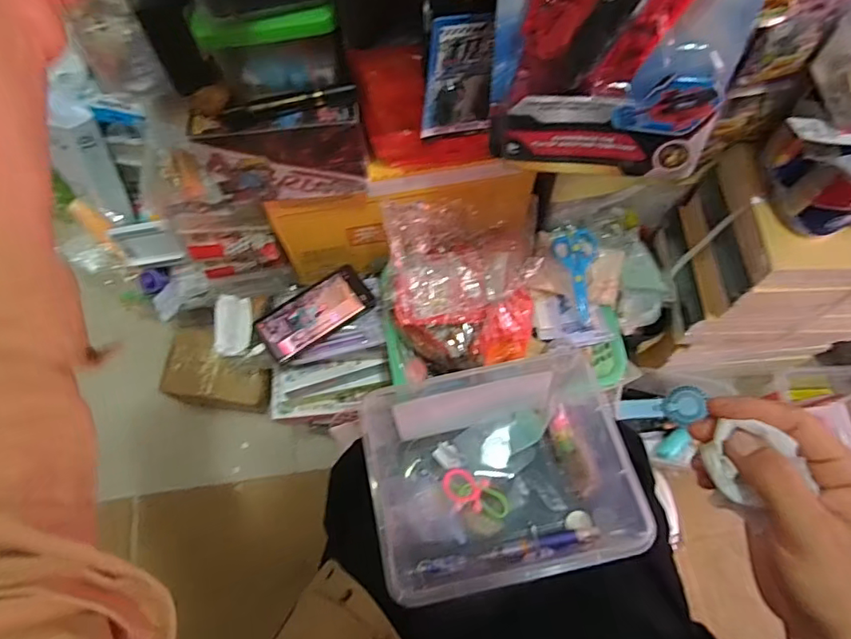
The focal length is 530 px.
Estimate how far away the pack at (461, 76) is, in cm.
46.4
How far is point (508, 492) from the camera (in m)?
0.38
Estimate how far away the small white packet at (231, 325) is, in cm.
77.4
